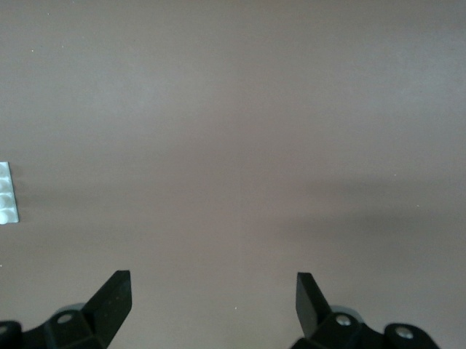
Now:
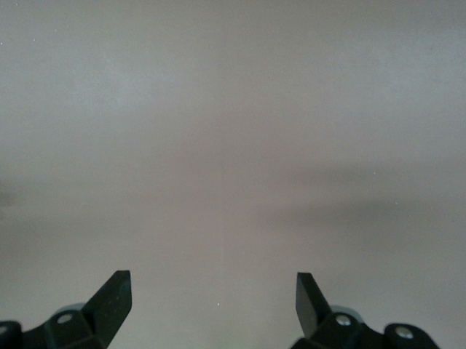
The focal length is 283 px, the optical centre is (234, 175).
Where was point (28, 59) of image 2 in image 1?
[56, 65]
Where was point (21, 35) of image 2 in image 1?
[51, 43]
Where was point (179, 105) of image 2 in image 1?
[199, 107]
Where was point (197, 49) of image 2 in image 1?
[218, 52]
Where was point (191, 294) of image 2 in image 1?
[208, 297]
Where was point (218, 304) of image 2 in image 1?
[236, 308]
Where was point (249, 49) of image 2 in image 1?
[268, 53]
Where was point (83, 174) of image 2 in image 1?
[104, 176]
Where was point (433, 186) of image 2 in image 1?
[457, 188]
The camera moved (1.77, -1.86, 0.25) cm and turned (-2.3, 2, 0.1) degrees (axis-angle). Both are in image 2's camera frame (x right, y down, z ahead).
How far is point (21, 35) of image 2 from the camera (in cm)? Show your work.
In image 1: (51, 43)
Lens distortion: small
With the camera's turn undone = (51, 43) rotated by (2.3, -2, -0.1) degrees = (32, 26)
Shift in x = 32 - 21 = 11 px
Pixels from centre = 32 - 234 = -202 px
Depth = (focal length * move right - pixels from centre * move ahead) / shift = (283 * 1.77 - (-202) * 0.25) / 11 = (500.91 - (-50.5)) / 11 = 551.41 / 11 = 50.1 cm
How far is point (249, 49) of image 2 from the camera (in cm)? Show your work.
In image 1: (268, 53)
Lens distortion: small
With the camera's turn undone = (268, 53) rotated by (2.3, -2, -0.1) degrees = (258, 40)
Shift in x = 258 - 249 = 9 px, too small to triangulate
Depth: about 50.4 cm
